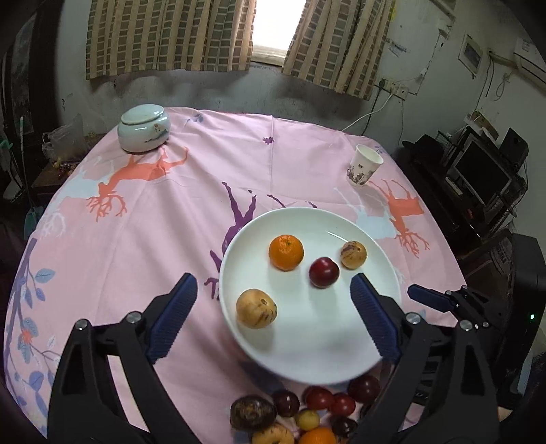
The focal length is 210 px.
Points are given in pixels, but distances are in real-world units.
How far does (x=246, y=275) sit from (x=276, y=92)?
99.4 cm

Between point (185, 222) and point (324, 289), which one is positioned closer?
point (324, 289)

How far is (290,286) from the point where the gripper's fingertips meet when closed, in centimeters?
14.9

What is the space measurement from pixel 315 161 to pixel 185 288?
0.46m

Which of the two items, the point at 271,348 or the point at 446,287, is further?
the point at 446,287

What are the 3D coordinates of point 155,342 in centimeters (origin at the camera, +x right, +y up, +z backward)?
(-4.5, -4.9, -6.1)

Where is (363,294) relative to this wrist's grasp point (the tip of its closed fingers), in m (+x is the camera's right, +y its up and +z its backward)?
(0.047, -0.005, 0.035)

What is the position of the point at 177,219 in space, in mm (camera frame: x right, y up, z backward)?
(-146, -4, -299)

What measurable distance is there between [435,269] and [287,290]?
0.33 meters

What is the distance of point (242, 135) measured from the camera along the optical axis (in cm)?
50.6

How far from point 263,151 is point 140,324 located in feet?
1.50

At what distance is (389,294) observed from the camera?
0.866 feet

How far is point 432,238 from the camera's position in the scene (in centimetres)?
38.7

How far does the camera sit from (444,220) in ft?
2.64

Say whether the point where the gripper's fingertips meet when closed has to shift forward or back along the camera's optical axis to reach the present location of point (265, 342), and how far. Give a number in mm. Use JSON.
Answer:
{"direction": "forward", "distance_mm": 77}

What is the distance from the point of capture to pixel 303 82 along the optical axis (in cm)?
90.7

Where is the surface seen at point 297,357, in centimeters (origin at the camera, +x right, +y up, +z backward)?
(2.9, -16.2, -20.3)

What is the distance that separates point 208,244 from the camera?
0.28 metres

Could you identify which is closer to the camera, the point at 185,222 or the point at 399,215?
the point at 185,222

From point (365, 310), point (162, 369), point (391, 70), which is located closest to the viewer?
point (365, 310)

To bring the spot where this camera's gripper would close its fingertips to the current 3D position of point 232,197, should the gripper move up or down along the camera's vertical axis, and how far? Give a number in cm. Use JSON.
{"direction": "up", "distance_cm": 6.7}

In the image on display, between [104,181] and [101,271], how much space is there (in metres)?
0.21

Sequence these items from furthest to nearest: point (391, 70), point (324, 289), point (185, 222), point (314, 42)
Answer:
point (391, 70) → point (314, 42) → point (185, 222) → point (324, 289)

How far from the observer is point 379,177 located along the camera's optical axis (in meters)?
0.51

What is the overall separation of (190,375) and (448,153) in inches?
66.29

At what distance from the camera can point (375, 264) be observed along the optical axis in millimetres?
300

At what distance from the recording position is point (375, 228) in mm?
377
